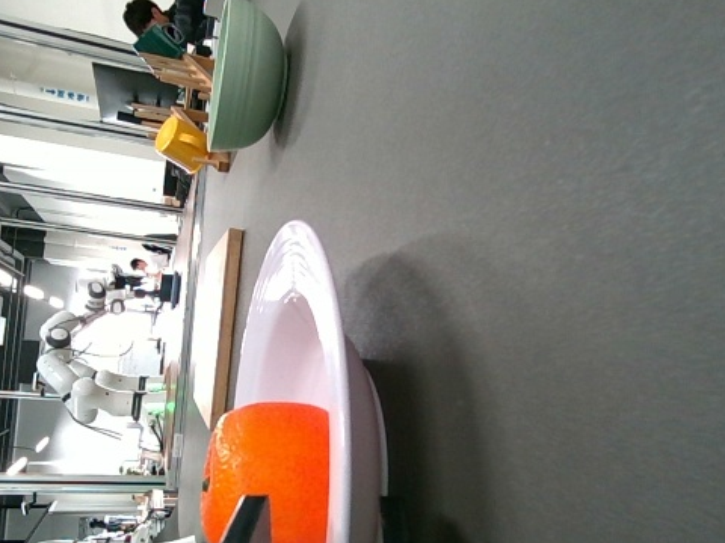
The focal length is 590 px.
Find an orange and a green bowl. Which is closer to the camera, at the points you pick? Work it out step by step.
Orange: pixel (269, 450), depth ~ 20.5 cm
Green bowl: pixel (251, 59), depth ~ 46.3 cm
Depths: 20.5 < 46.3
Closer: orange
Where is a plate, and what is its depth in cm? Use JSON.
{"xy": [299, 356], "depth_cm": 29.5}
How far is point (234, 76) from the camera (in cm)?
45.9
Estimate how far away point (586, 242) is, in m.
0.13
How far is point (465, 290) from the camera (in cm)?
17.8
